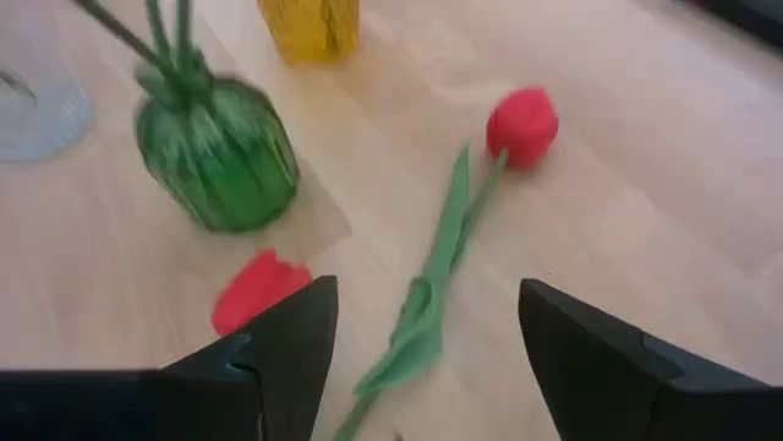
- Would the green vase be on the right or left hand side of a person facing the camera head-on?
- right
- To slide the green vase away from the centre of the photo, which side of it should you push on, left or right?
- right
